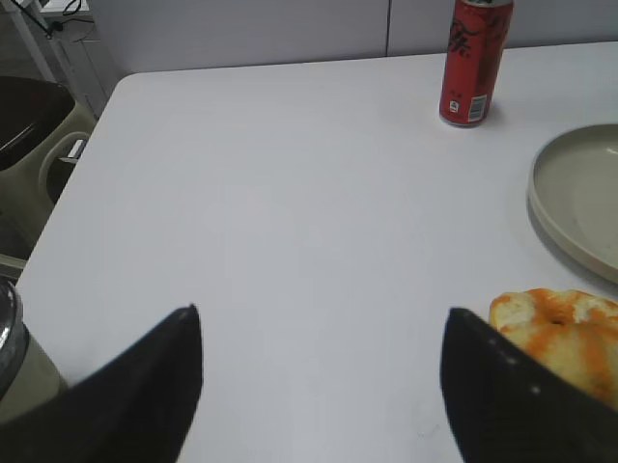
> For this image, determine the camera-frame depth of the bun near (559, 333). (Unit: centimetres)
29.0 cm.
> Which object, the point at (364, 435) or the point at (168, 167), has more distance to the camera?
The point at (168, 167).
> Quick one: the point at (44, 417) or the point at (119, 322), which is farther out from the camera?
The point at (119, 322).
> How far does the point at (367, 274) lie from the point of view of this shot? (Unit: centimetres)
39.5 cm.
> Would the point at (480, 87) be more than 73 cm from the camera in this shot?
No.
